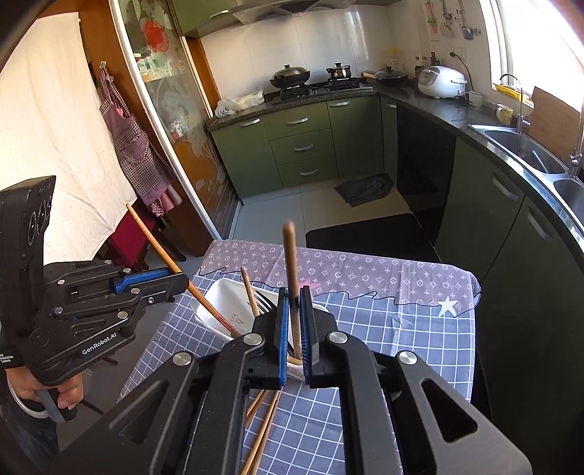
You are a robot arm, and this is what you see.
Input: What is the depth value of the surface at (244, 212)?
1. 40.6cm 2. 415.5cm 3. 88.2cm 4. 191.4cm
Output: 4
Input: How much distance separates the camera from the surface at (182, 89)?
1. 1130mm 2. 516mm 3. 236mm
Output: 1
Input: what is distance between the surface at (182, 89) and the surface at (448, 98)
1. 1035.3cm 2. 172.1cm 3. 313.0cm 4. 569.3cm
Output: 2
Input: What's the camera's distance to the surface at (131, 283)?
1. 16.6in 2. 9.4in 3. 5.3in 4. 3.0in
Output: 3
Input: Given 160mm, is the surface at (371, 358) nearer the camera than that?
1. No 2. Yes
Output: 2
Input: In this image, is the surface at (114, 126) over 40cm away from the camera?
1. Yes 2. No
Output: 1
